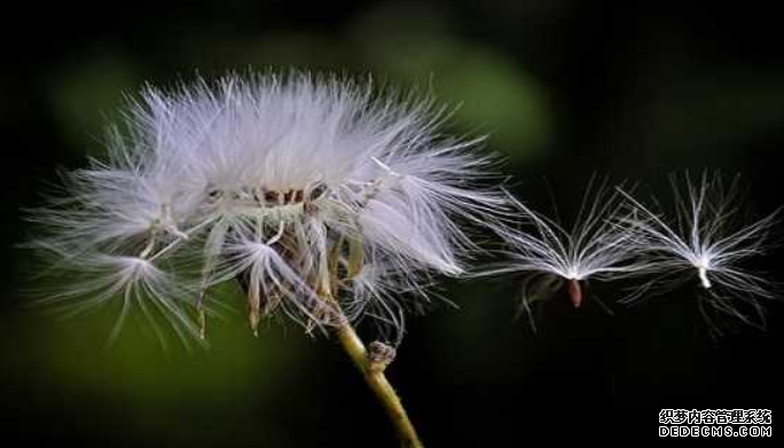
(1) how far the fluffy white seed near <276, 197> from the flying dandelion seed near <704, 246>
Answer in centimetres.
Solution: Looks like 3.8 cm.
(2) The fluffy white seed near <276, 197>: how long in centimetres?
Solution: Approximately 3.7 cm.
(3) narrower than 3.6 cm, the flying dandelion seed near <704, 246>? (yes/no)
Solution: Yes
(4) distance camera the fluffy white seed near <276, 197>
Answer in centimetres.
Solution: It's 11.7 cm away.
